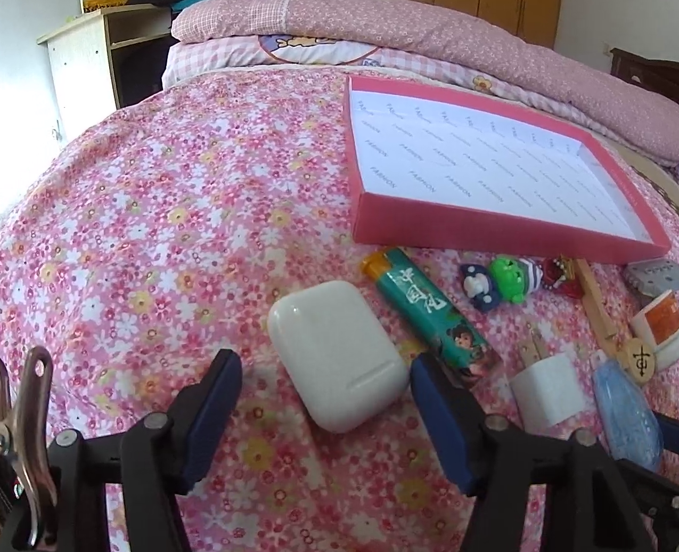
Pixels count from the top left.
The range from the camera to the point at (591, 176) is 0.259 m.
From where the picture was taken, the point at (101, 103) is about 0.888 m away.
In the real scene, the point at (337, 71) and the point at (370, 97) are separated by 0.247 m, point to point.
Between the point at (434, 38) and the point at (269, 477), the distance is 0.807 m.
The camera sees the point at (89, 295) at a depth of 0.126 m.
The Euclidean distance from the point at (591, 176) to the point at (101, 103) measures 1.466 m.
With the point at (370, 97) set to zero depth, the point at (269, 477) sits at -0.159 m.
